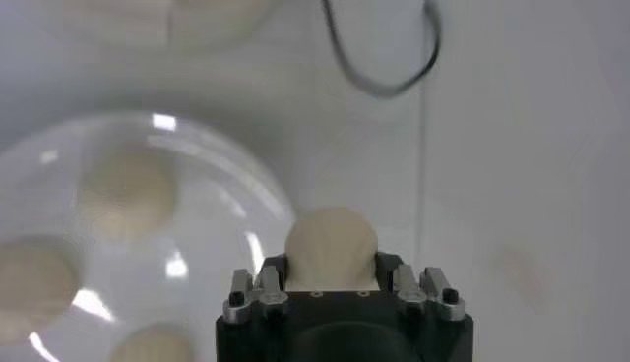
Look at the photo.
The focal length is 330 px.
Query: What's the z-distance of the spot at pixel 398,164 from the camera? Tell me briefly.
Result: Looks like 42.1 centimeters.
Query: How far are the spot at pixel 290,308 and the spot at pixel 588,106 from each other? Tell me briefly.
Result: Estimated: 64.2 centimeters.
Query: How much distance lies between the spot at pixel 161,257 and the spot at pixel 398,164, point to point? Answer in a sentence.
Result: I'd say 29.6 centimeters.
